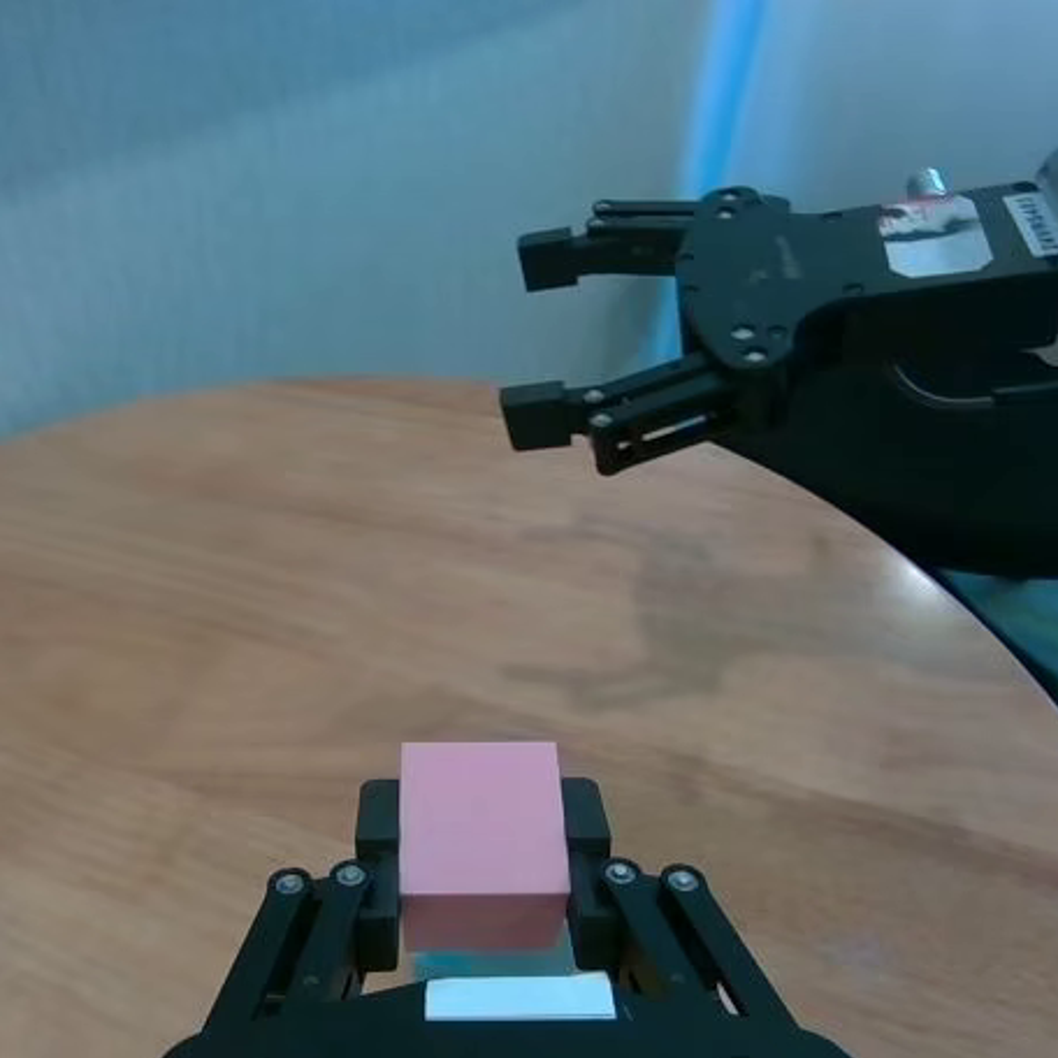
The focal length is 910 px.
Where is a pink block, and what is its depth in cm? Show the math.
Location: (483, 848)
Edges: (483, 743), (483, 950)
Apparent size = 950 - 743 = 207 px
Physical size ~ 3.7 cm
Distance from the camera = focal length * physical size / apparent size = 910 * 3.7 / 207 = 16.3 cm
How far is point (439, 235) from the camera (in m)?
0.807
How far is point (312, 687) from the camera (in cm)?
36.5
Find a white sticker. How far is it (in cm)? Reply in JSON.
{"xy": [1045, 237], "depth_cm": 23.7}
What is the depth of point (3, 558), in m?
0.435
